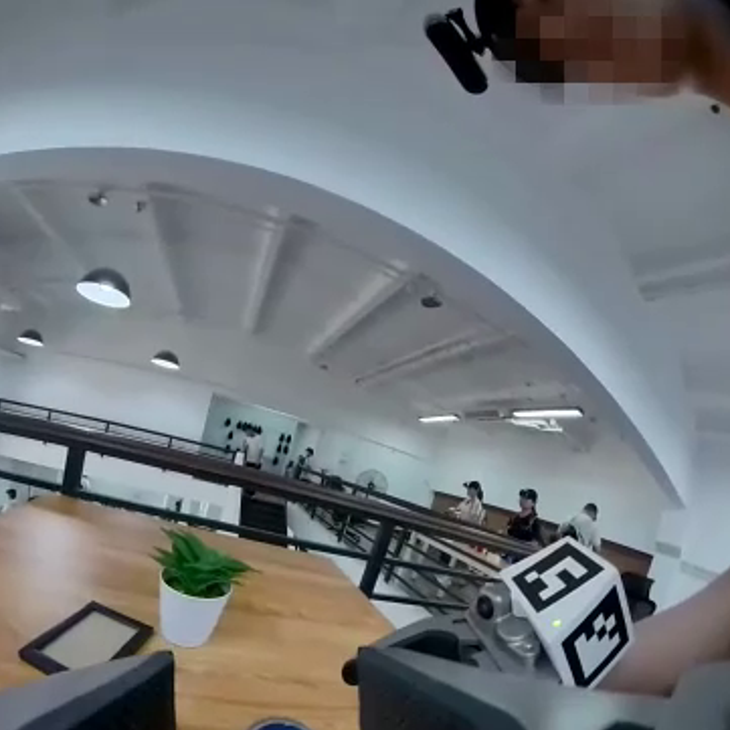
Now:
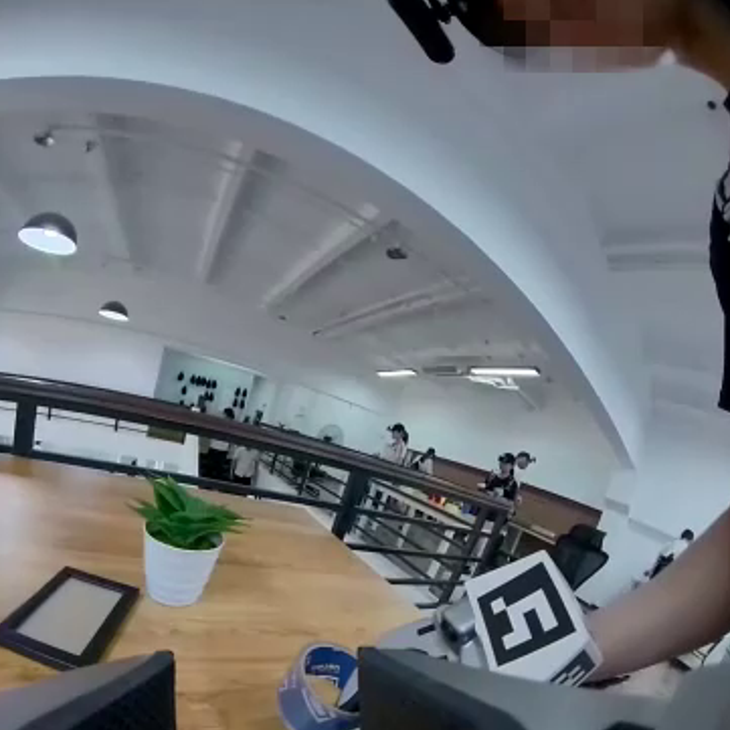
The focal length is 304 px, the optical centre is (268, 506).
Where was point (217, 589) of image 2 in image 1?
[225, 633]
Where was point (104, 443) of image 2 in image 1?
[151, 483]
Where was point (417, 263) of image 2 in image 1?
[452, 310]
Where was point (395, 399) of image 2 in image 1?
[438, 444]
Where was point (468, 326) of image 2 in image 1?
[508, 369]
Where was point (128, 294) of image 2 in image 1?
[179, 344]
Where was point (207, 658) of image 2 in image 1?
[210, 696]
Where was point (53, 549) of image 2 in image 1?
[84, 583]
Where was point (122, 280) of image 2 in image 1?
[173, 330]
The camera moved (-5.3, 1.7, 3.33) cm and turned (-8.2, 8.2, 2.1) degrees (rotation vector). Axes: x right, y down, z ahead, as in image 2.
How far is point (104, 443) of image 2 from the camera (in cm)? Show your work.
Same point in image 1: (151, 483)
Lens distortion: too large to triangulate
Estimated depth ≈ 474.1 cm
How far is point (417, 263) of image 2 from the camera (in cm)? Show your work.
Same point in image 1: (452, 310)
Lens distortion: too large to triangulate
Estimated depth ≈ 292.9 cm
